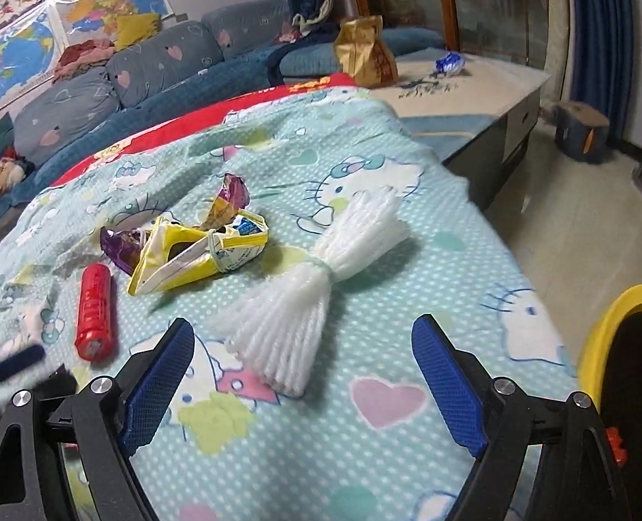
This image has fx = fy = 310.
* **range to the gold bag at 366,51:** 806 millimetres
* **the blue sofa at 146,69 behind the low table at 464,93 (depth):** 1045 millimetres
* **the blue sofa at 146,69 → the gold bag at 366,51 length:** 2020 millimetres
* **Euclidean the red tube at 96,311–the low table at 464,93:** 1021 millimetres
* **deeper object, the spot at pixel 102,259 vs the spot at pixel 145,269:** the spot at pixel 102,259
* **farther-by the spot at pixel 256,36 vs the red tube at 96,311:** 2042 millimetres
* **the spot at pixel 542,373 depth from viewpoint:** 133 millimetres
